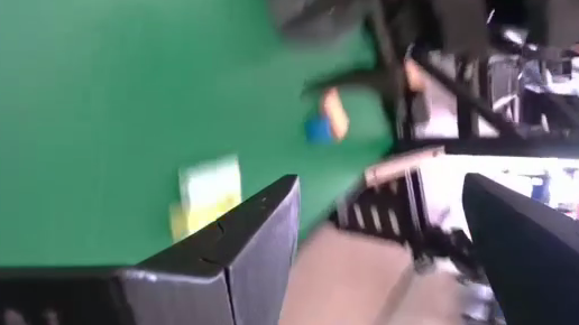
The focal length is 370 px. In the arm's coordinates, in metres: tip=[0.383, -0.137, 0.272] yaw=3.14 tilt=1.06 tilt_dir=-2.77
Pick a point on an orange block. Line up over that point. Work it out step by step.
Orange block: pixel (336, 117)
Where the gripper would land: (25, 154)
Offset right in the image ≈ 0.365 m
Offset up in the image ≈ 0.030 m
Image right, in the arm's axes = (cos(yaw), sin(yaw)) = (cos(3.14), sin(3.14)) = (-1.000, 0.002)
Image up, in the arm's axes = (-sin(yaw), cos(yaw)) = (-0.002, -1.000)
Move = offset right * image right + offset up * image up = 0.365 * (-1.000, 0.002) + 0.030 * (-0.002, -1.000) = (-0.365, -0.029) m
Goal = tip + move = (0.383, -0.137) + (-0.365, -0.029) = (0.018, -0.166) m
Length of the move = sqrt((-0.365)^2 + (-0.029)^2) = 0.366 m
Already lined up (within 0.02 m)? 0.366 >= 0.02, so no
